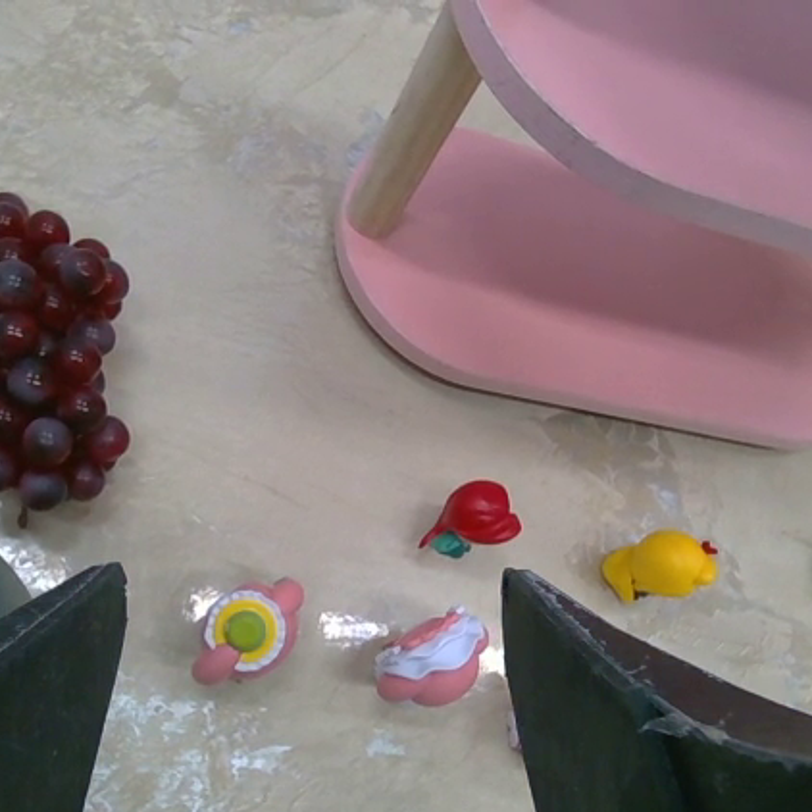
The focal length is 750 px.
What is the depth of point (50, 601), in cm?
12.1
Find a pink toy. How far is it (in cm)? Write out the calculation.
Location: (430, 668)
Edge pixels: (384, 697), (485, 630)
Apparent size = √((485 − 384)² + (697 − 630)²) = 121 px
True size ≈ 5.5 cm
Depth = focal length × true size / apparent size = 750 × 5.5 / 121 = 34.1 cm
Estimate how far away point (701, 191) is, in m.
0.28
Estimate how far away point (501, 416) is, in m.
0.45
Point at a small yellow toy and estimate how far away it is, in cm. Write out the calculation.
Location: (670, 562)
Edge pixels: (602, 570), (713, 558)
Apparent size = √((713 − 602)² + (570 − 558)²) = 112 px
True size ≈ 6.0 cm
Depth = focal length × true size / apparent size = 750 × 6.0 / 112 = 40.2 cm
